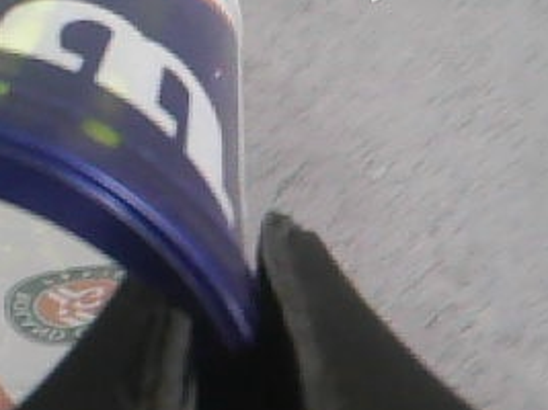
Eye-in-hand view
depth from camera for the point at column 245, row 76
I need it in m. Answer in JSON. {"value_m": 0.410}
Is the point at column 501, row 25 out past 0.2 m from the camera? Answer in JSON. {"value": true}
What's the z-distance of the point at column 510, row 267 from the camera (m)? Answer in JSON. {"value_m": 0.426}
